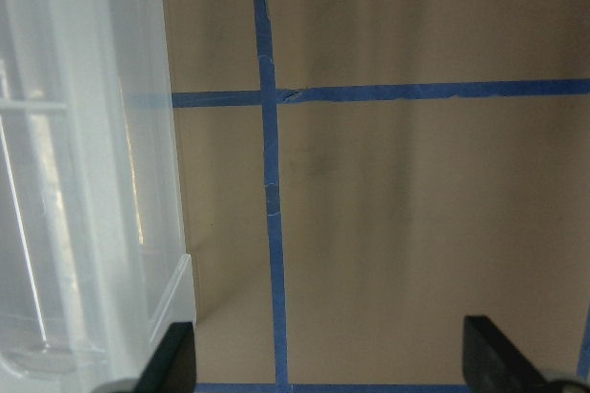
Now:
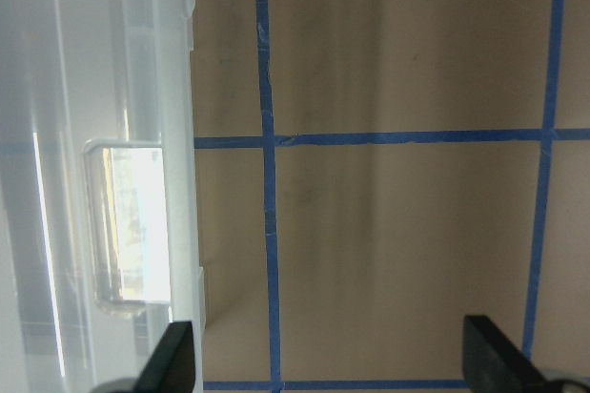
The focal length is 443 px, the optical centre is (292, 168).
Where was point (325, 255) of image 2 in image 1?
[342, 239]
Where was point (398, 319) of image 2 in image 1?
[431, 315]
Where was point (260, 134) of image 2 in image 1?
[258, 87]
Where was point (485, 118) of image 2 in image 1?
[557, 64]
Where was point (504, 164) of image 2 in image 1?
[578, 125]
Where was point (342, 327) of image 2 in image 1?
[362, 324]
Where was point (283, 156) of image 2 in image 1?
[288, 116]
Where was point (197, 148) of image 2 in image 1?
[177, 106]
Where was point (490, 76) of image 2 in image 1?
[567, 6]
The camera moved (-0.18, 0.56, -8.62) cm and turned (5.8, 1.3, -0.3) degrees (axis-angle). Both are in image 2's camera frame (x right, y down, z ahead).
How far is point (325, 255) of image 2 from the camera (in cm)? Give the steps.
Match in image 1: (342, 239)
Lens distortion: small
With the camera's turn undone = (342, 239) rotated by (-5.8, -1.3, 0.3) degrees = (332, 286)
Parallax in y = 286 − 255 = 31 px
Pixels from centre = 286 − 168 = 118 px
Depth = (focal length × move down − pixels from centre × move ahead) ÷ parallax = (443 × 0.56 − 118 × (-8.62)) ÷ 31 = (248.08 − (-1017.16)) ÷ 31 = 1265.24 ÷ 31 = 40.8 cm
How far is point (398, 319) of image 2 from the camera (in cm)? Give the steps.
Match in image 1: (431, 315)
Lens distortion: small
With the camera's turn undone = (431, 315) rotated by (-5.8, -1.3, 0.3) degrees = (424, 366)
Parallax in y = 366 − 319 = 47 px
Pixels from centre = 366 − 168 = 198 px
Depth = (focal length × move down − pixels from centre × move ahead) ÷ parallax = (443 × 0.56 − 198 × (-8.62)) ÷ 47 = (248.08 − (-1706.76)) ÷ 47 = 1954.84 ÷ 47 = 41.6 cm
